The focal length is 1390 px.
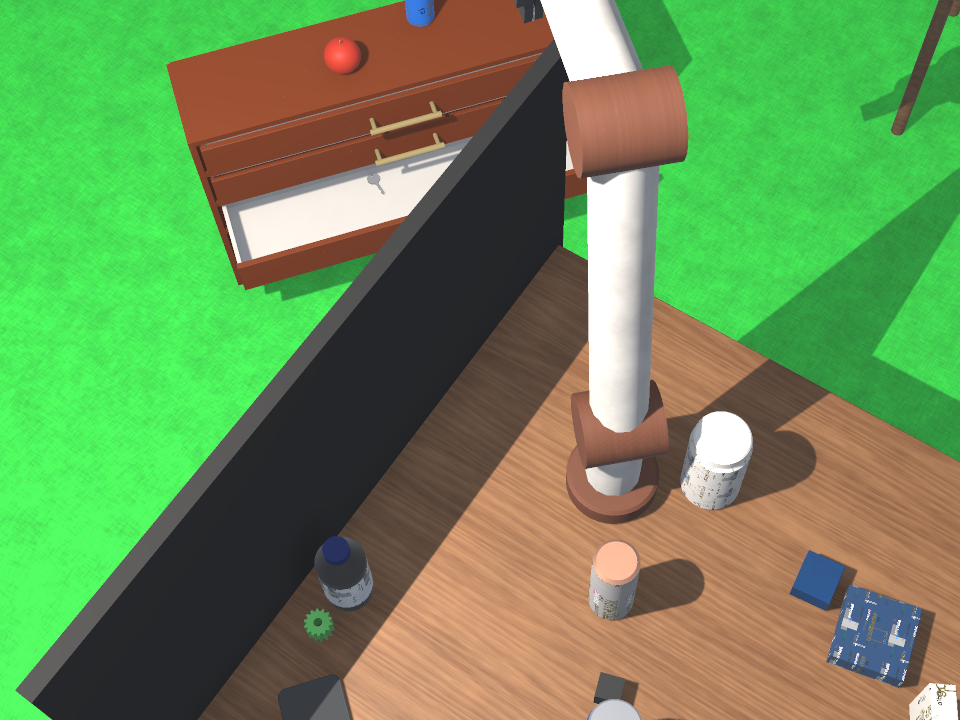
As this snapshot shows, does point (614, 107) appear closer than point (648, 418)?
Yes

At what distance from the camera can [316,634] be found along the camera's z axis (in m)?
1.61

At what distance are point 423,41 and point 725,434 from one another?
1.27 meters

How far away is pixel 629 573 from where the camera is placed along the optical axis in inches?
59.58

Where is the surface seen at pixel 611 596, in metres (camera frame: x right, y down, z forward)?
(0.147, 0.264, 1.547)

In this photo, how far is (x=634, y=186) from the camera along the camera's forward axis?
1.24 m

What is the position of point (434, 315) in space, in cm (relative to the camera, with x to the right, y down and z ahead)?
(-5.2, -5.1, 159.4)

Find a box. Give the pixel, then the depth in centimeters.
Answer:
[874, 636], 157.8 centimeters

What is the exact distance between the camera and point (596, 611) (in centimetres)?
161.7

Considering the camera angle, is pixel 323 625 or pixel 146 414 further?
pixel 146 414

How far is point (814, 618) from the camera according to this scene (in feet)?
5.32

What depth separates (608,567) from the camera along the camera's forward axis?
4.978 ft

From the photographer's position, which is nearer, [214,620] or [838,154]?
[214,620]

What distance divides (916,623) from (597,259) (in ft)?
2.01

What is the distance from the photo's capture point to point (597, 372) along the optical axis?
1.46m

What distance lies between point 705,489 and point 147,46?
2118mm

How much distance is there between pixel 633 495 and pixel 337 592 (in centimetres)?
37.1

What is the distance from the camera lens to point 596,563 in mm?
1520

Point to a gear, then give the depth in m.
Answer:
(321,629), 1.609 m
